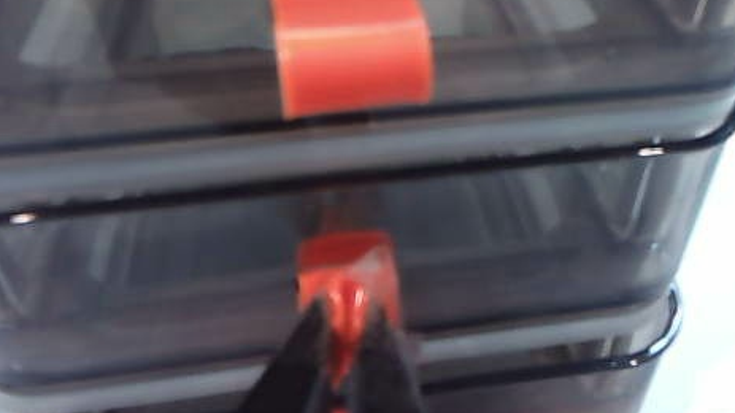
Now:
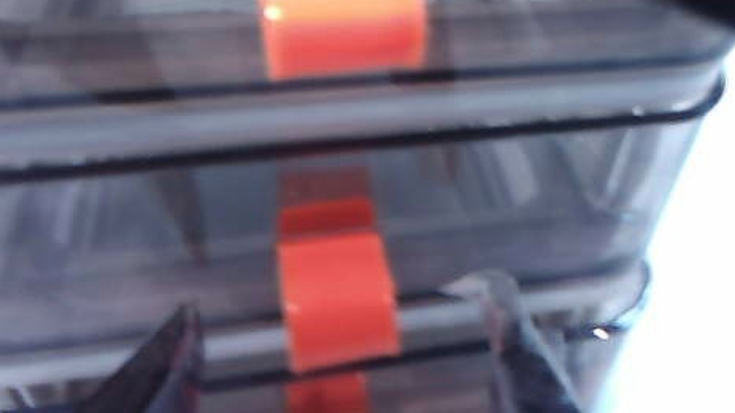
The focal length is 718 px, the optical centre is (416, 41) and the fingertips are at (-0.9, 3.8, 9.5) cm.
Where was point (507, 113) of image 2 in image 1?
[532, 143]
